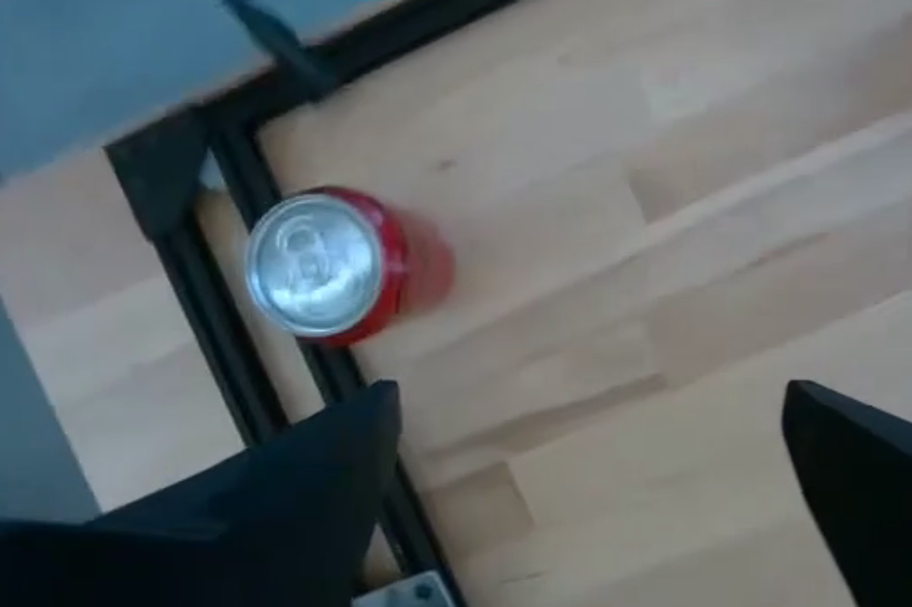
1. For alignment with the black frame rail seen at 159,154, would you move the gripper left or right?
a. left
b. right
a
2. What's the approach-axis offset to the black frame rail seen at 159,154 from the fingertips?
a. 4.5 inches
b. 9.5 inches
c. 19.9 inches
b
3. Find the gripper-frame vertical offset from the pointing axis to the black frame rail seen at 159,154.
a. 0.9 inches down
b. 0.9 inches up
b
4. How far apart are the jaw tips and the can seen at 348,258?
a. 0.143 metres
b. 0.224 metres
a
